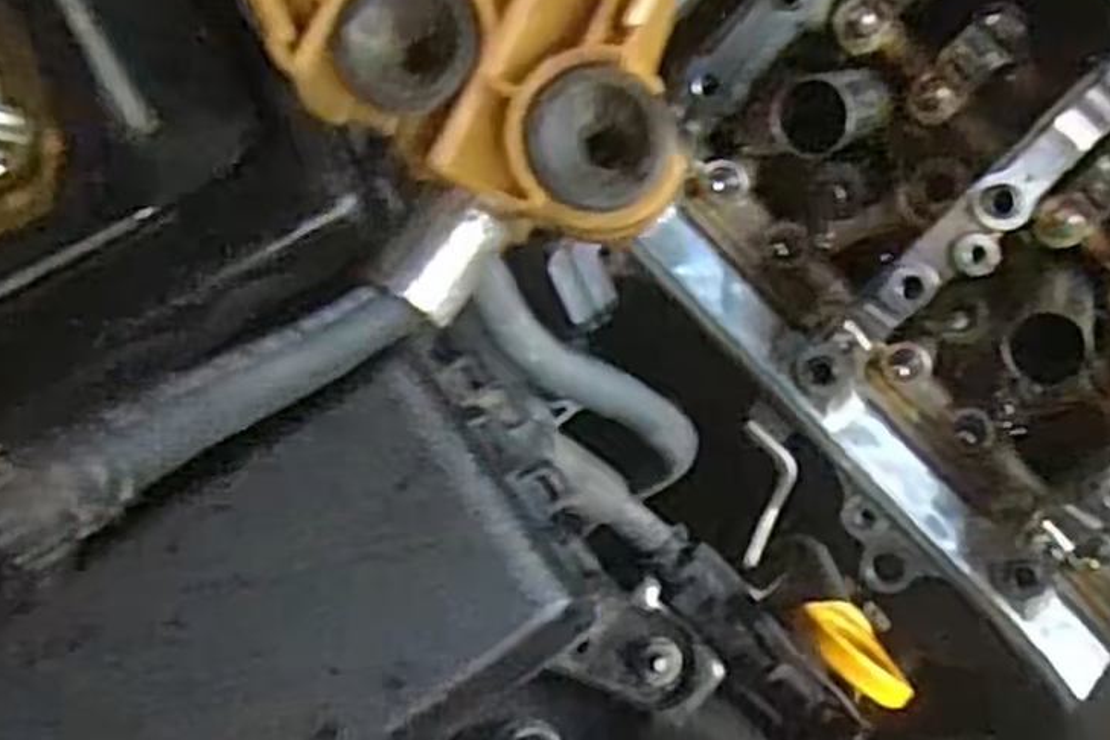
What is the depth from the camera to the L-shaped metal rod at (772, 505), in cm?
44.7
